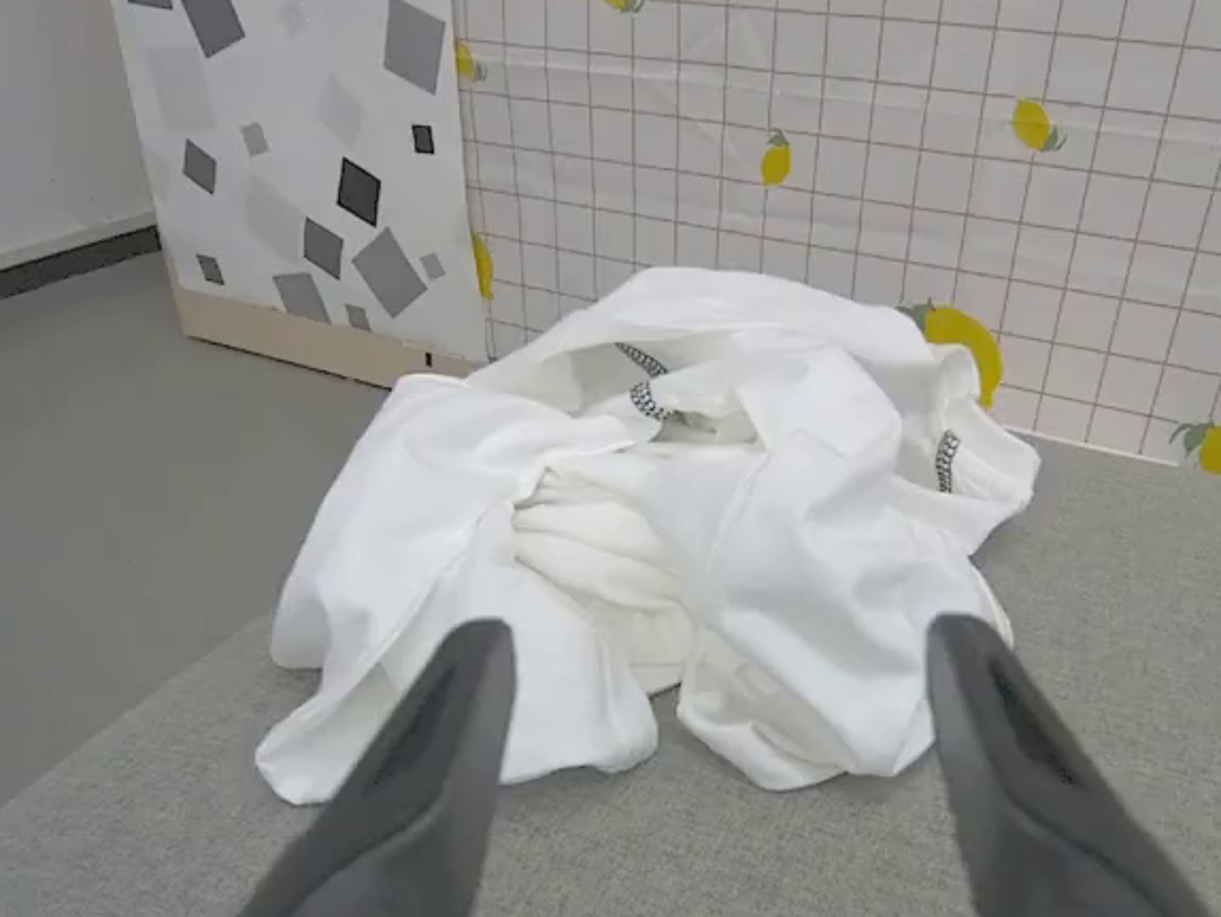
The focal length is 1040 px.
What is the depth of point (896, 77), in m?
0.915
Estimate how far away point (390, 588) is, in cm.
30.0
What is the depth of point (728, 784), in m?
0.304
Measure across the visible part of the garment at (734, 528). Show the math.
True size ≈ 24.3 cm
Opposite edges: (307, 540), (1000, 522)
Size in the image = √((1000 - 307)² + (540 - 522)²) = 693 px
